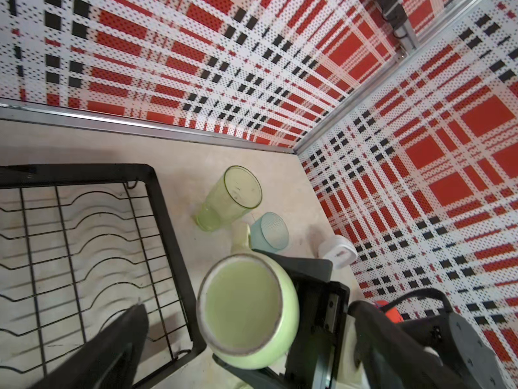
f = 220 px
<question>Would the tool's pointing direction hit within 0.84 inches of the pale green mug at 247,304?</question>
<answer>No.</answer>
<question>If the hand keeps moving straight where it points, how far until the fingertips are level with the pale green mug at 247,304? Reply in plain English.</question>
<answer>Looking down the gripper's axis, the fingertips are behind the pale green mug at 247,304 by 3.6 centimeters.</answer>
